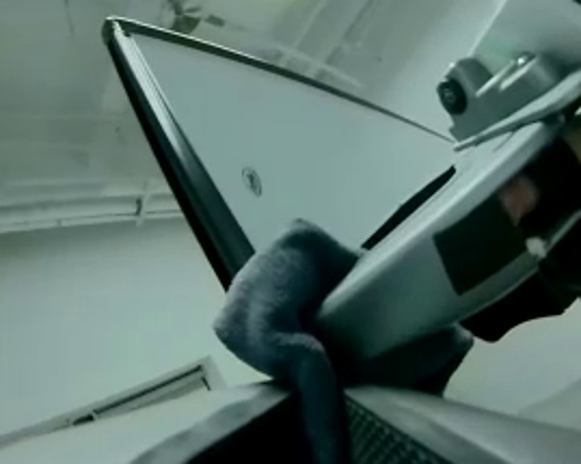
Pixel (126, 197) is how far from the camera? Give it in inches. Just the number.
78.1
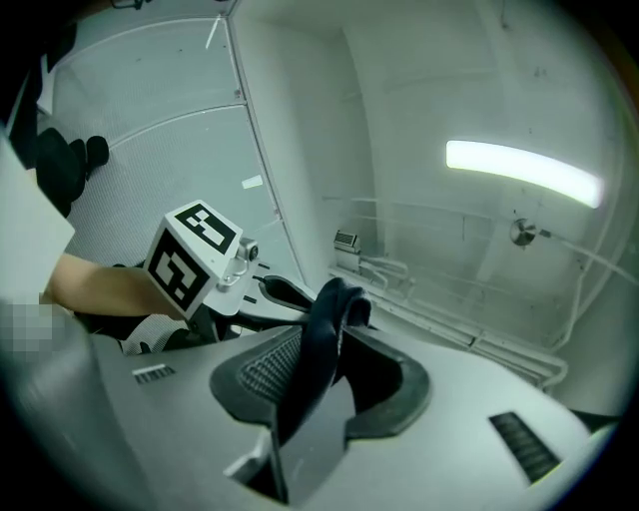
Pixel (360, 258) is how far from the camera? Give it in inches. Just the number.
87.0
